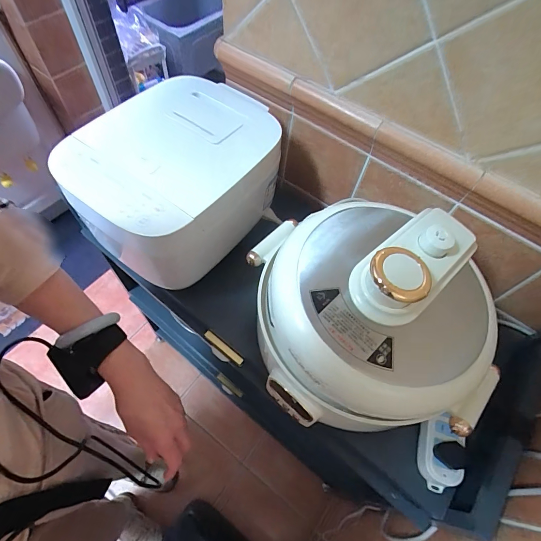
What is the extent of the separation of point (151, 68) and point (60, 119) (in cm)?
47.7

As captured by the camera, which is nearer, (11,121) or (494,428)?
(494,428)

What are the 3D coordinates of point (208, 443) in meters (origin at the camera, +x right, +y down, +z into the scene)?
(-0.198, 0.556, 1.070)

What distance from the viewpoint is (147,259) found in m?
0.460

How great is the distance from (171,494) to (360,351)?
977mm

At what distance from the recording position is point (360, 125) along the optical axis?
48.2 cm

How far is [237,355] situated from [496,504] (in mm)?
384

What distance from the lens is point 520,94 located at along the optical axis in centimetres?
36.4

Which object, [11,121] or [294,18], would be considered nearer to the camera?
[294,18]

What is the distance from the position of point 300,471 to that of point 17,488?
35.34 inches

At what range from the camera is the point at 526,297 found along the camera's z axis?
1.730 ft

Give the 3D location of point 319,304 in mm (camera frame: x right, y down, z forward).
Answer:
(50, 34, 341)

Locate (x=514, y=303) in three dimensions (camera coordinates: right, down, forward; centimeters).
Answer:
(39.9, 5.3, 54.7)

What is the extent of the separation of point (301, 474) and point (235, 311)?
78.0 cm

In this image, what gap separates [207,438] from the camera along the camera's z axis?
1.078 m

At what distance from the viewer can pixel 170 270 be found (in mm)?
471

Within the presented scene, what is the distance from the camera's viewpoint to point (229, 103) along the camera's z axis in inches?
20.94

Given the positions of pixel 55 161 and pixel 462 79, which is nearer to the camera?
pixel 462 79

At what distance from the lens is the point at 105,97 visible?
46.69 inches

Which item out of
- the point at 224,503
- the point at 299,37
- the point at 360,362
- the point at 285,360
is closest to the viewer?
the point at 360,362

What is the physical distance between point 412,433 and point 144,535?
0.835 m

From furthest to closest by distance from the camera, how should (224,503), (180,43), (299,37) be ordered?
(180,43) → (224,503) → (299,37)

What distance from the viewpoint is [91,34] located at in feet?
3.475
